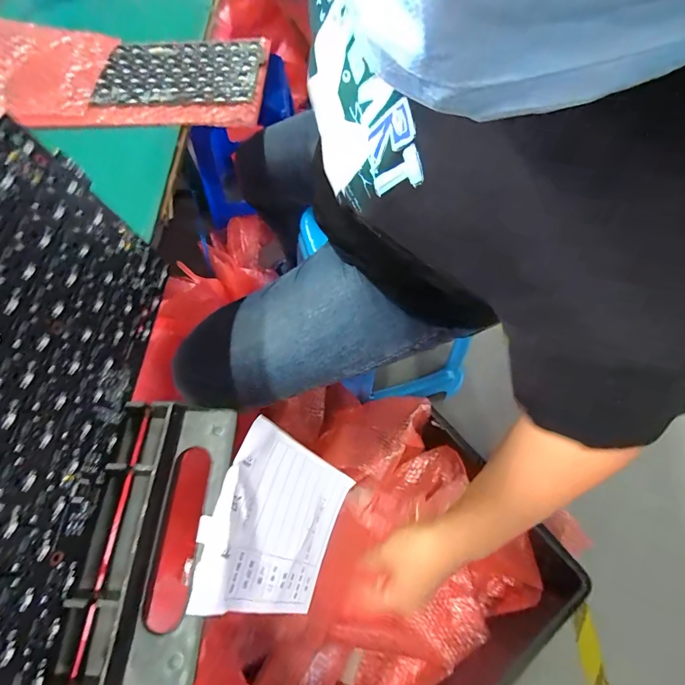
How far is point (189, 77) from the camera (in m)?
0.41
